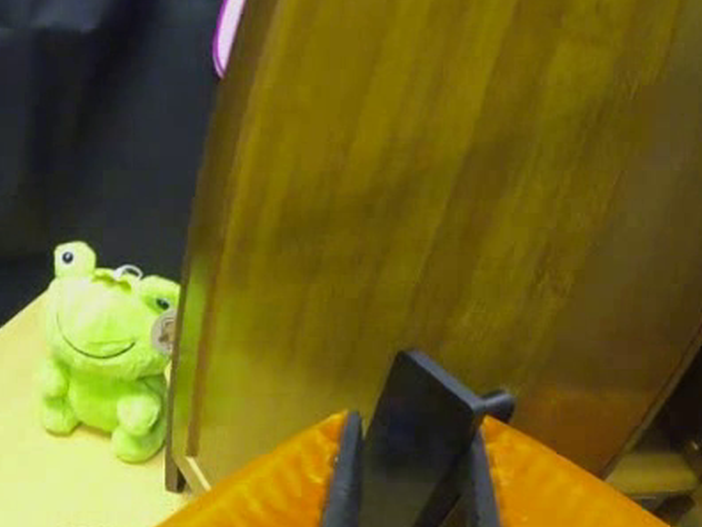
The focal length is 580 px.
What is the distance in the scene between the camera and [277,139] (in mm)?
195

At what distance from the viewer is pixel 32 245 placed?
2.121 feet

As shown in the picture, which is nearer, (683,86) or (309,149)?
(683,86)

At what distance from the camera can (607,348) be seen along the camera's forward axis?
0.107 m

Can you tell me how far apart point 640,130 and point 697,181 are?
0.017m

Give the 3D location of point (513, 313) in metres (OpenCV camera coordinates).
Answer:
(0.037, 0.014, 0.126)

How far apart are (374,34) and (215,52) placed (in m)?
0.508

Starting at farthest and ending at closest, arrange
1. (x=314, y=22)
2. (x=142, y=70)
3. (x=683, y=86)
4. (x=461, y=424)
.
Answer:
(x=142, y=70), (x=314, y=22), (x=461, y=424), (x=683, y=86)

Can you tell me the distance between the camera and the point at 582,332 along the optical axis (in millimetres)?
112

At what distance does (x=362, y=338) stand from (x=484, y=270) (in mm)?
51

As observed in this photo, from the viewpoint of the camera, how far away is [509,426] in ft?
0.396

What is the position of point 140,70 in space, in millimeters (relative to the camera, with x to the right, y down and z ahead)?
(-250, -242, 591)

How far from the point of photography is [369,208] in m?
0.162

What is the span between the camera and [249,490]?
3.98 inches

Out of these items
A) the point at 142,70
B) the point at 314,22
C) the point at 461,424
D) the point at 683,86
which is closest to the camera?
the point at 683,86

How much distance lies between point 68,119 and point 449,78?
0.592 meters

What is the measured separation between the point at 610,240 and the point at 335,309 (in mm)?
95

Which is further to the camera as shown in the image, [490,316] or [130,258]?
[130,258]

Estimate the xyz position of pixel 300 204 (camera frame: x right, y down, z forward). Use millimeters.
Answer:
(-17, -22, 189)

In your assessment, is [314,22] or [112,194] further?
[112,194]

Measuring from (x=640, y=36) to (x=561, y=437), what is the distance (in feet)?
0.327

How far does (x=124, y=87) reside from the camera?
1.959ft

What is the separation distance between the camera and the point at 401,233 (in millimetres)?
153
